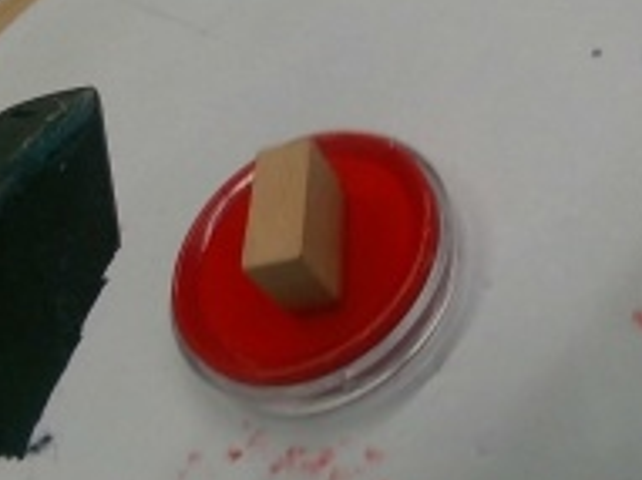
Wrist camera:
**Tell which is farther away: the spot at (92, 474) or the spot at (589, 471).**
The spot at (92, 474)

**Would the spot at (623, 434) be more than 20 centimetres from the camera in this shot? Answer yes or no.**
No

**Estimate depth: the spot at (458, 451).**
16.0 centimetres

